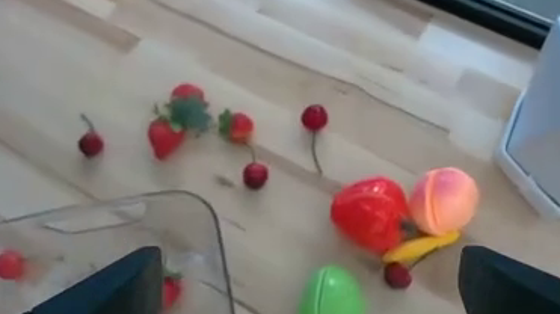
Is the green fruit located at (332, 301) at a distance of at most 40 cm from the gripper's fingertips, in a straight line? Return a boolean.
Answer: true
The green fruit located at (332, 301) stays where it is. Does the strawberry located at (236, 124) need to move up or down in the image to get there?
Answer: down
With the green fruit located at (332, 301) as reference, answer right or left: where is the strawberry located at (236, 124) in the image?
Answer: left
